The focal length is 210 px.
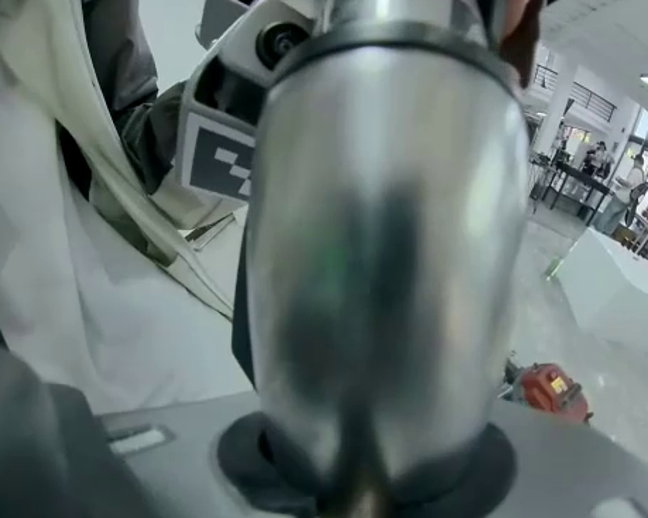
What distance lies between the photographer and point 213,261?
6.593ft

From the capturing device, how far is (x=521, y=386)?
49.0 centimetres

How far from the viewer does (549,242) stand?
5.580ft

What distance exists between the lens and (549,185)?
7.982 ft

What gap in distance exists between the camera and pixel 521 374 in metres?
0.532
